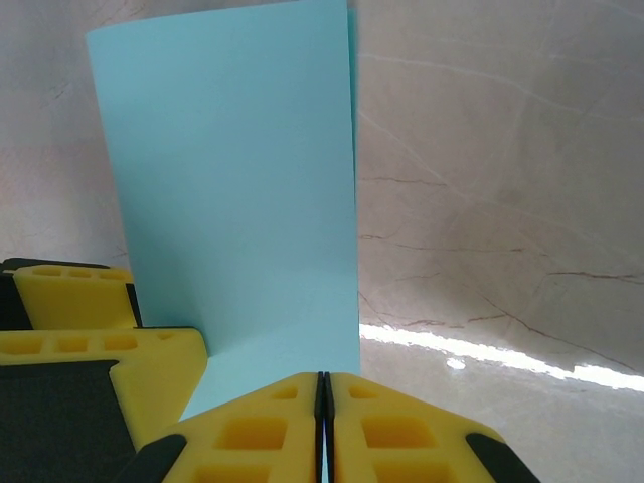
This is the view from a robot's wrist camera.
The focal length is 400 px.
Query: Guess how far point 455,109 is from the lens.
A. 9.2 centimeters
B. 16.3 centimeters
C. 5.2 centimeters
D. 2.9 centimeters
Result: A.
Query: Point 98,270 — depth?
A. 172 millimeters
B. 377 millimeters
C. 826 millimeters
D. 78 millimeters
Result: A.
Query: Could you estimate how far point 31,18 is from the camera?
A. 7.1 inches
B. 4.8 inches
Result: A.
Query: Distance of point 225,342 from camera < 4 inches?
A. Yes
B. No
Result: B.
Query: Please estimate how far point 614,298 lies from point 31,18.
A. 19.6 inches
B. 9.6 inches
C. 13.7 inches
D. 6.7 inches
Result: B.
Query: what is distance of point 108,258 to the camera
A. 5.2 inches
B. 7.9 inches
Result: B.
